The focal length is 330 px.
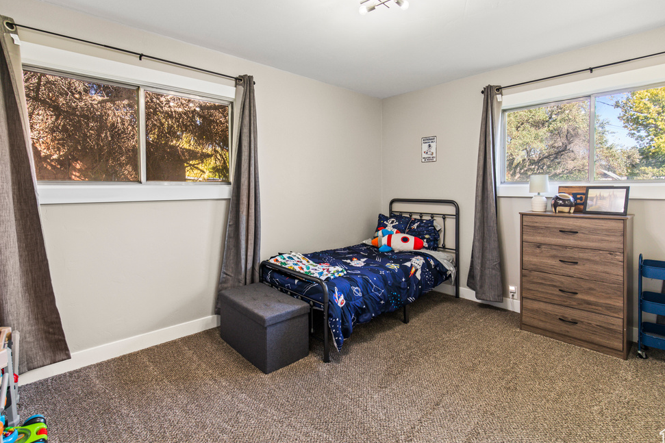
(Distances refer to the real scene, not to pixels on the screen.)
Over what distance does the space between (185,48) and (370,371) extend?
2.91m

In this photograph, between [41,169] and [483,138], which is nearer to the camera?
[41,169]

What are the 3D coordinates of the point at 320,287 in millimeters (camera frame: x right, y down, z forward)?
(-82, 477, 2424)

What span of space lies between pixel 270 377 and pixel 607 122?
344cm

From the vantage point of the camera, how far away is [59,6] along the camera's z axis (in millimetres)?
2218

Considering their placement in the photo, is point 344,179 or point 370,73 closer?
point 370,73

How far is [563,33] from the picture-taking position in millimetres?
2540

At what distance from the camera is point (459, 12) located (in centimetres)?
225

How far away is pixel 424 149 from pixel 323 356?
2.66 meters

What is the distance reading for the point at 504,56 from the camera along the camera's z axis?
3.01 m

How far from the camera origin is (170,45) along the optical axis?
2693 mm

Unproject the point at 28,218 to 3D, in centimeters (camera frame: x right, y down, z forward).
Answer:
(-191, -2, 214)

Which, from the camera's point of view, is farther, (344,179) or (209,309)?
(344,179)

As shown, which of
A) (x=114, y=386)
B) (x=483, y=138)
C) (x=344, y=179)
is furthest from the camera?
(x=344, y=179)

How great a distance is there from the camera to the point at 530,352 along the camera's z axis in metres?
2.52

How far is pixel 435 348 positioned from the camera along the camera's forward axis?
103 inches

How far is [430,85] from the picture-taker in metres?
3.84

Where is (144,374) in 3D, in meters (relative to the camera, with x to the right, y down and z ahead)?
(-1.28, 1.05, 2.31)

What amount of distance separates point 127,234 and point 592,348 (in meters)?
3.66

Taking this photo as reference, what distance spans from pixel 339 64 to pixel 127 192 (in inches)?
85.2

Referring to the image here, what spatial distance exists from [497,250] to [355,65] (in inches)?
90.8

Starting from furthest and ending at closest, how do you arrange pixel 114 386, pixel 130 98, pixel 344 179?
pixel 344 179
pixel 130 98
pixel 114 386

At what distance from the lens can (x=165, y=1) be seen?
216cm
